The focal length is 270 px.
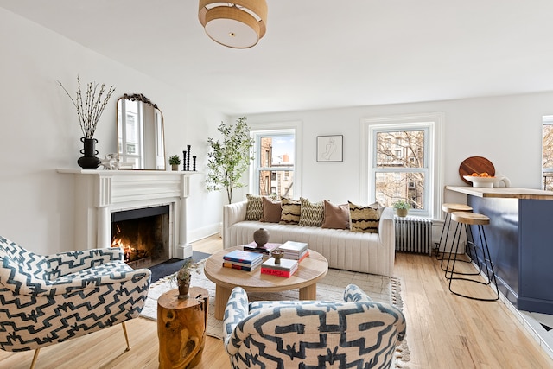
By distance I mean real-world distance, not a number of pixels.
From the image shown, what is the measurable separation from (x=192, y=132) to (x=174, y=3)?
8.48 feet

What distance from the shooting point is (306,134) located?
16.1ft

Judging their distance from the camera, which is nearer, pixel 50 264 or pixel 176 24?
pixel 50 264

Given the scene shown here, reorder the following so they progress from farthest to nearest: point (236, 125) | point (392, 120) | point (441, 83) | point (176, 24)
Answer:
point (236, 125) > point (392, 120) > point (441, 83) > point (176, 24)

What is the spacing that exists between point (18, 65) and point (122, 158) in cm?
116

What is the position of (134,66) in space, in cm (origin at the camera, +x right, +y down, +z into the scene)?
(-165, -138, 309)

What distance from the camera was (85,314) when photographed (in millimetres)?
1512

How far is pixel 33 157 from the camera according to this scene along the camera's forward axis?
2.31 m

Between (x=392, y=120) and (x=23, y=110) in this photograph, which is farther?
(x=392, y=120)

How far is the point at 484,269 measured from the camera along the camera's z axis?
312 centimetres

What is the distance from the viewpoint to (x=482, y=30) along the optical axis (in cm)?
219

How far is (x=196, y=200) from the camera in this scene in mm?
4555

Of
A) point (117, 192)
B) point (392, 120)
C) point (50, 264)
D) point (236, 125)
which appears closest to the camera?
point (50, 264)

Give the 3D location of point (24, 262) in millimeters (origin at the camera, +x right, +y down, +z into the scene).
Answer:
(-1584, 489, 1672)

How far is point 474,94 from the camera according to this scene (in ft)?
12.4

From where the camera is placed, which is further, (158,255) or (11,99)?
(158,255)

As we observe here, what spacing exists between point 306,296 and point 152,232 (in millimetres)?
2483

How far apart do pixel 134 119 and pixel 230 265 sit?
2195mm

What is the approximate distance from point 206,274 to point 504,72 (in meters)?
3.81

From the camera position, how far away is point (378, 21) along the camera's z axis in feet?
6.88

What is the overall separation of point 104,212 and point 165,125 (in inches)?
60.8

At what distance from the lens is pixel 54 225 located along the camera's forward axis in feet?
8.07

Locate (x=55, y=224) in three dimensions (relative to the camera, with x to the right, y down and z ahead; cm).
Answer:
(-206, 37, 248)
